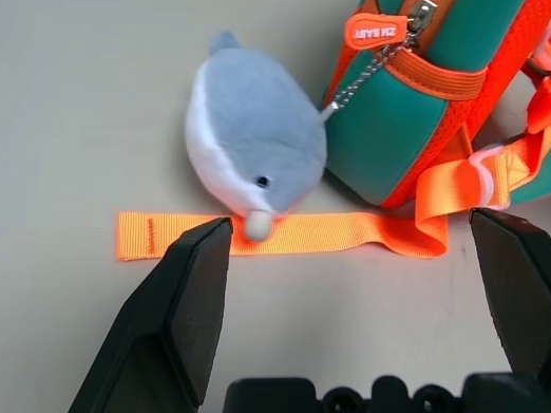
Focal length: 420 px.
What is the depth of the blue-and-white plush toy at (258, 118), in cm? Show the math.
Actual size ≈ 6.3 cm
Endpoints: (196, 170), (298, 87)
Apparent size = √((298 - 196)² + (170 - 87)²) = 132 px
Depth = focal length · actual size / apparent size = 420 · 6.3 / 132 = 20.0 cm
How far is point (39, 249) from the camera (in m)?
0.190
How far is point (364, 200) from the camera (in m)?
0.248
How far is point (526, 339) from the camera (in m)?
0.088
